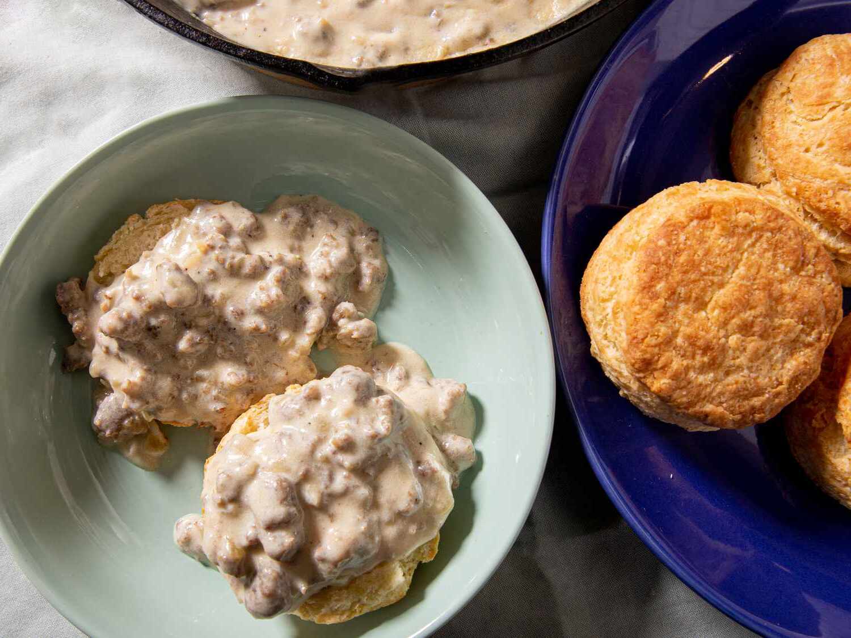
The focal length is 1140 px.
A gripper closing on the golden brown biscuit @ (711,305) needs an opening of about 2.9 inches.
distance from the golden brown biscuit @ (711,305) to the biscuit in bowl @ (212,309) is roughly 5.4 inches
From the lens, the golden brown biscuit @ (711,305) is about 12.4 inches away.
